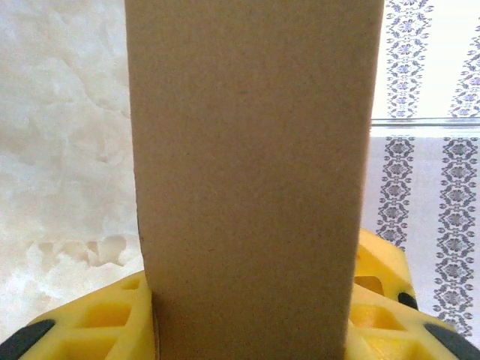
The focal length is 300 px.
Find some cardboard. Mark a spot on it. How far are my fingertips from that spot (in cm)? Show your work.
Where the fingertips would meet: pixel (237, 290), depth ≈ 9.4 cm
Cardboard: pixel (252, 91), depth ≈ 5.7 cm
Forward = object depth − fingertip depth = 5.7 − 9.4 = -3.7 cm
Right of the fingertips ≈ 0.3 cm
Down from the fingertips ≈ -5.2 cm
Straight-line distance = √(forward² + right² + down²) = √((-3.7)² + 0.3² + (-5.2)²) = 6.4 cm
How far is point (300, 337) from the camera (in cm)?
6.5
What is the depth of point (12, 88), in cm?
17.8
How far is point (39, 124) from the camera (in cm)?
19.3
